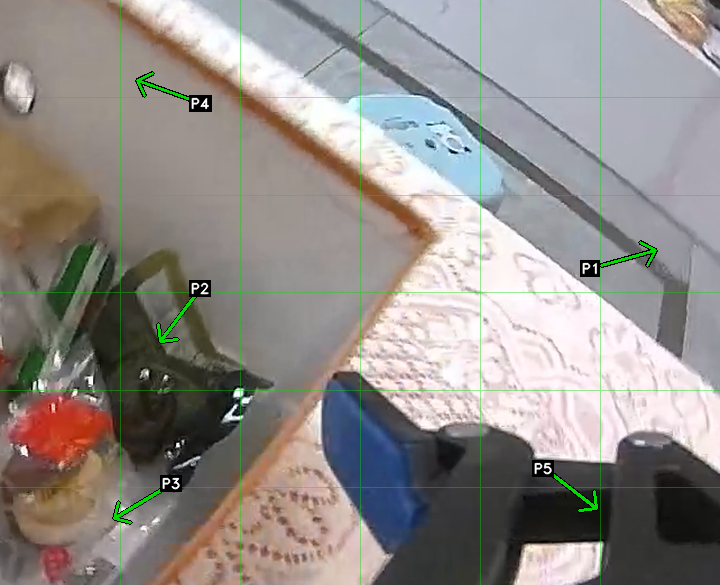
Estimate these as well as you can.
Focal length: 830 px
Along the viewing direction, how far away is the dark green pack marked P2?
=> 31.5 centimetres.
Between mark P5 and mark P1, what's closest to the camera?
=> Mark P5.
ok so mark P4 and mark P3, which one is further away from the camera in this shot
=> Mark P4.
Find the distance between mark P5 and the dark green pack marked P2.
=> 24.5 centimetres.
